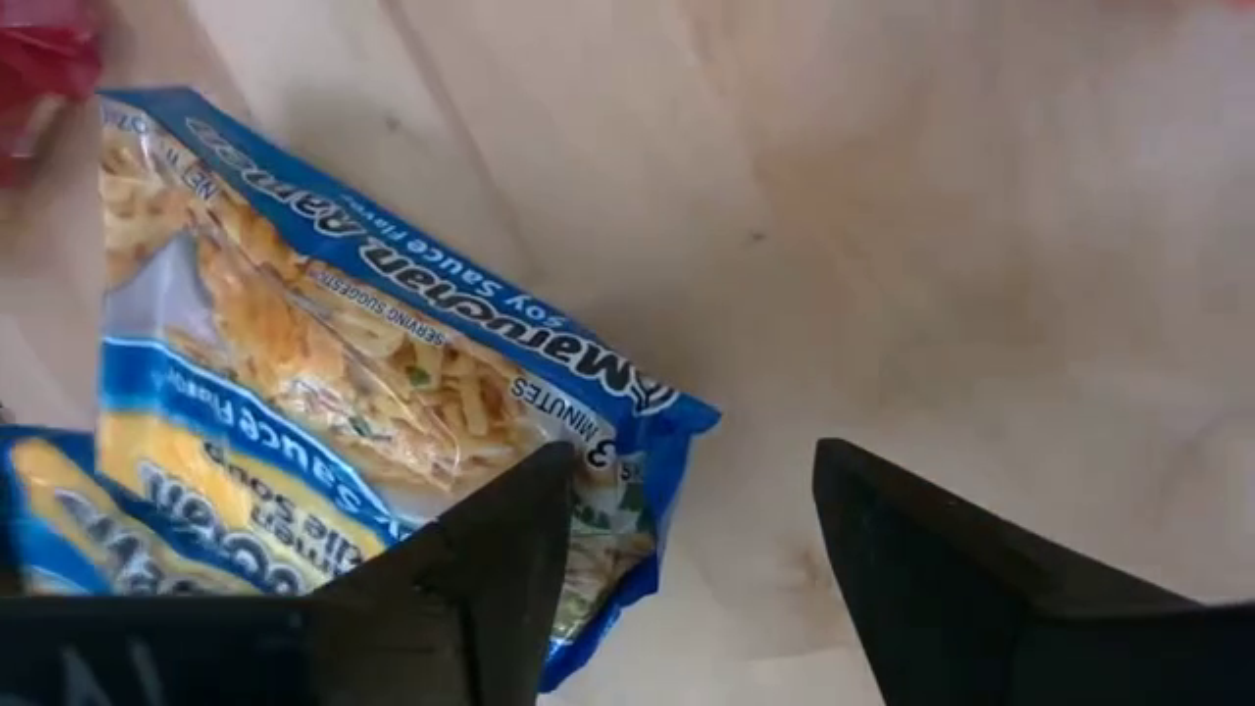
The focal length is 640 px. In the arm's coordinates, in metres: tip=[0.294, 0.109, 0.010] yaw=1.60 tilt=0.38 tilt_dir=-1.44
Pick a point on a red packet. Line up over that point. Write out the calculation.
Red packet: pixel (36, 71)
Where the gripper would land: (692, 464)
Offset right in the image ~ -0.150 m
Offset up in the image ~ 0.063 m
Image right, in the arm's axes = (cos(yaw), sin(yaw)) = (cos(1.60), sin(1.60)) = (-0.029, 1.000)
Image up, in the arm's axes = (-sin(yaw), cos(yaw)) = (-1.000, -0.029)
Move = offset right * image right + offset up * image up = -0.150 * (-0.029, 1.000) + 0.063 * (-1.000, -0.029) = (-0.059, -0.152) m
New position = tip + move = (0.294, 0.109) + (-0.059, -0.152) = (0.235, -0.043) m
Distance to move = sqrt((-0.059)**2 + (-0.152)**2) = 0.163 m
Lined up before the move (within 0.02 m)? 0.163 >= 0.02, so no
